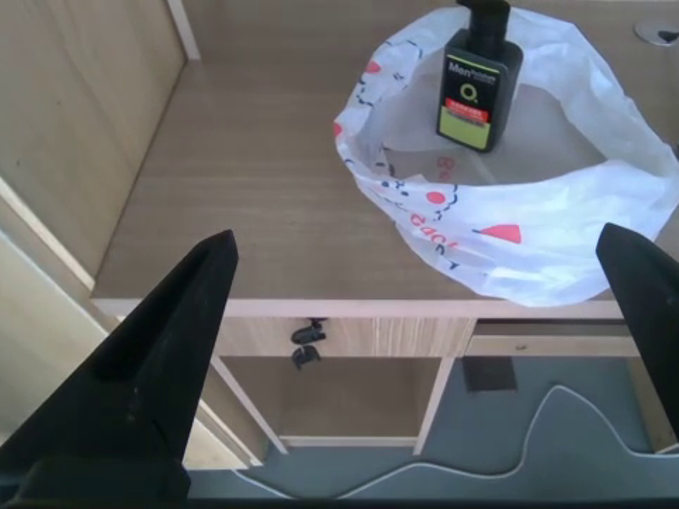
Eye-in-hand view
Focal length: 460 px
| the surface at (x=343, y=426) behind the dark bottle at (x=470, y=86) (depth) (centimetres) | 46.8 |
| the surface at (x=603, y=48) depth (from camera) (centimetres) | 56.0 |
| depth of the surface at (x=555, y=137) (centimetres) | 45.8 |
